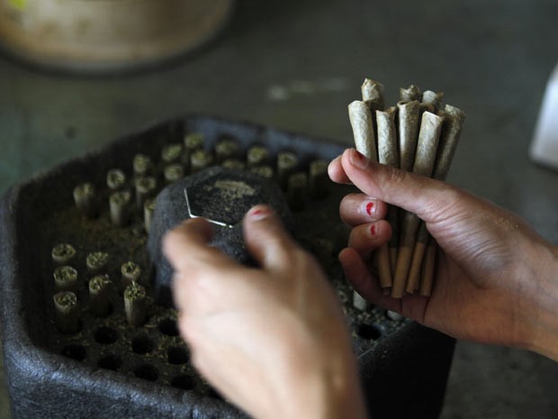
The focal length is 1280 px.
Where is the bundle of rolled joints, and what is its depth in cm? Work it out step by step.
Location: (411, 152)
Edges: (406, 89), (406, 291)
Size in pixels = 291 - 89 = 202 px
Physical size ≈ 10.7 cm
Distance from the camera = focal length * physical size / size in pixels = 1280 * 10.7 / 202 = 67.8 cm
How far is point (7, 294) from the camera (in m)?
0.681
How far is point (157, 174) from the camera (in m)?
0.799
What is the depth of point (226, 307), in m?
0.561
